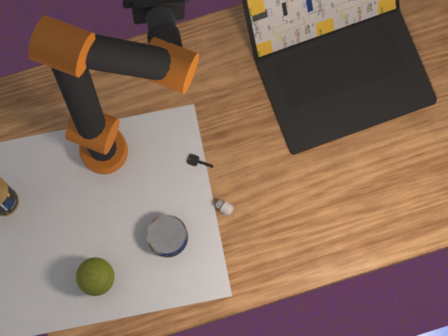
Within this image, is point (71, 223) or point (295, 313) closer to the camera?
point (71, 223)

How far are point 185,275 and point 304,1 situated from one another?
611 mm

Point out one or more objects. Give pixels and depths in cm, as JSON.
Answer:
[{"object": "can", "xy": [166, 236], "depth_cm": 243.0}, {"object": "laptop", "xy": [335, 66], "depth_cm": 252.4}]

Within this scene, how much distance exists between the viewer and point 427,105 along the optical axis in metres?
2.501

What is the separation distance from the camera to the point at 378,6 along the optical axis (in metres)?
2.515

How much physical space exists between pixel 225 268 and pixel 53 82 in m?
0.544

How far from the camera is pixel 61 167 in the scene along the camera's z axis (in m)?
2.504

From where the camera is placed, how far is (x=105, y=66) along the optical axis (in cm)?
194.6

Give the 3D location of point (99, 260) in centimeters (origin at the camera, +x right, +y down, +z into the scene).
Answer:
(-25.2, 18.7, 239.8)

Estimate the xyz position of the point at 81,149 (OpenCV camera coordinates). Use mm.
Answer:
(-296, -39, 2475)

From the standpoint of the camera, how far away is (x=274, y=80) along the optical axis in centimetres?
252.1

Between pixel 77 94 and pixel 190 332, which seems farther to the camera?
pixel 190 332

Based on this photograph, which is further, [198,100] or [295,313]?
[295,313]

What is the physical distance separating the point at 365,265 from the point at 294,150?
0.279 metres

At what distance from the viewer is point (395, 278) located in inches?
120.36

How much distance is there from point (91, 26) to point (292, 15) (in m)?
0.927

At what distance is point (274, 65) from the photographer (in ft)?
8.289

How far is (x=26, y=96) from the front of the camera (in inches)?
100.00
